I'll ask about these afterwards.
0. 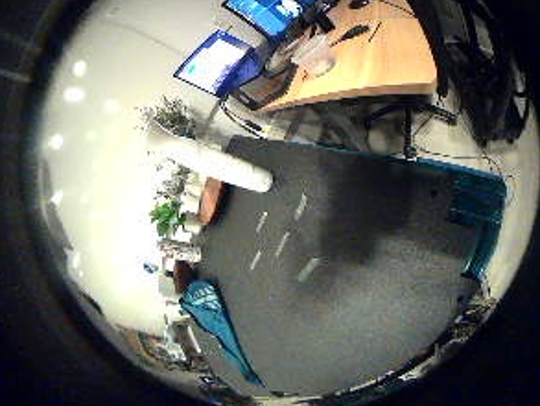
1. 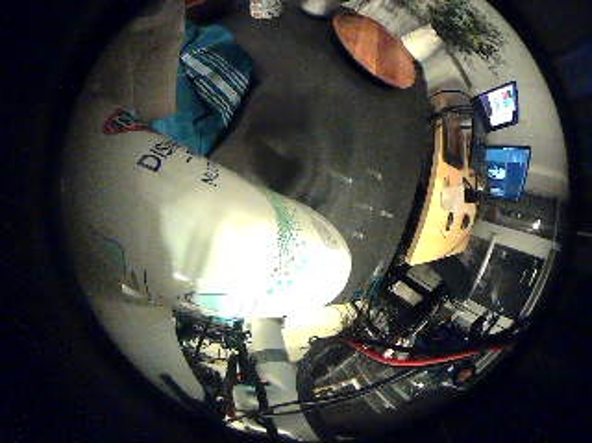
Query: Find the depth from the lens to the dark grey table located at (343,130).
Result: 25.2cm
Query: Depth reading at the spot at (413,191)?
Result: 33.7cm
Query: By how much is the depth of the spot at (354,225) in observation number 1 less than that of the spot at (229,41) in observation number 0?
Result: 5.6cm
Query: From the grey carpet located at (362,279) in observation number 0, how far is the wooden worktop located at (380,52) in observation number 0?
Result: 42.0cm
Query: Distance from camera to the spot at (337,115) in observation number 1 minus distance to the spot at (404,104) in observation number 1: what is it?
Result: -5.9cm
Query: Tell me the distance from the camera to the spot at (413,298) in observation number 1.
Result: 111.2cm
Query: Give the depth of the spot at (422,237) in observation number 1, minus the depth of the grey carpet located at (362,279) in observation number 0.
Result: 27.8cm
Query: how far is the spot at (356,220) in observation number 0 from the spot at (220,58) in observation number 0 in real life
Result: 74.1cm
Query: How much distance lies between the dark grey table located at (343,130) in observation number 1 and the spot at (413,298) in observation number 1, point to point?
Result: 199.1cm
